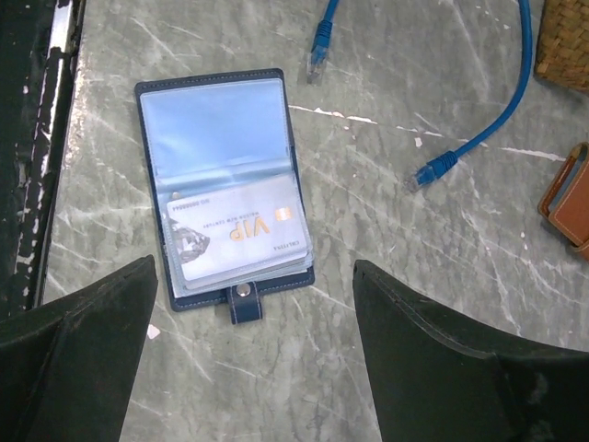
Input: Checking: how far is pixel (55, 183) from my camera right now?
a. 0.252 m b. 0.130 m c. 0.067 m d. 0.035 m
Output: a. 0.252 m
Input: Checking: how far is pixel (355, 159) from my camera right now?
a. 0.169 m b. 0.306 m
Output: b. 0.306 m
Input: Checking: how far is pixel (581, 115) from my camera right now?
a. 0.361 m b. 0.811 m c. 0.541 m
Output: a. 0.361 m
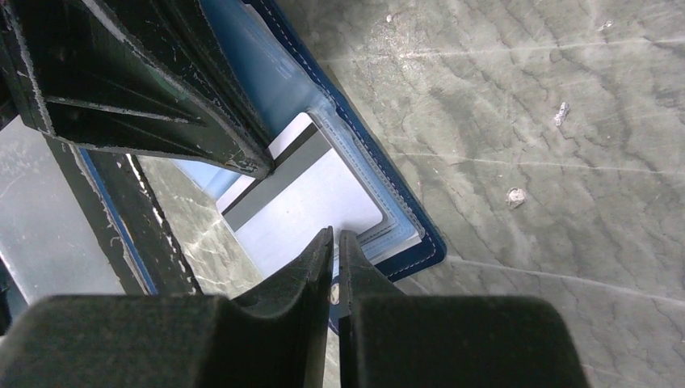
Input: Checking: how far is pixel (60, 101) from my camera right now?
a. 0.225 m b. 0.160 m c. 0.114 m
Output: c. 0.114 m
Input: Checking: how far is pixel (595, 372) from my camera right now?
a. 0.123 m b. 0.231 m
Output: a. 0.123 m
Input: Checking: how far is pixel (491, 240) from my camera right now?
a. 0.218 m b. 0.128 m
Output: b. 0.128 m
